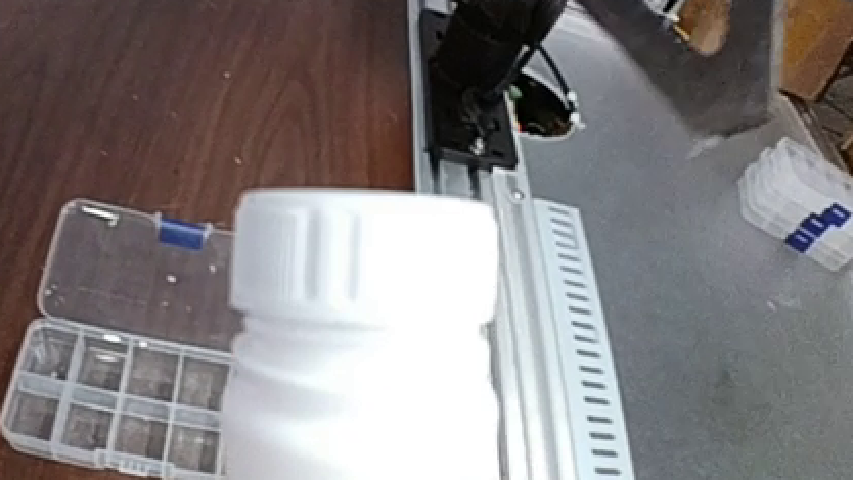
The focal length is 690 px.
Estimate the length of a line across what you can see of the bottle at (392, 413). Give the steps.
Actual size ≈ 3.1 cm
Endpoints: (223, 413), (498, 413)
Size in the image = 498 - 223 = 275 px
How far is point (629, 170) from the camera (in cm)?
55.1
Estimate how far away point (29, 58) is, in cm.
45.8
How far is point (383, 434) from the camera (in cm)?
6.4
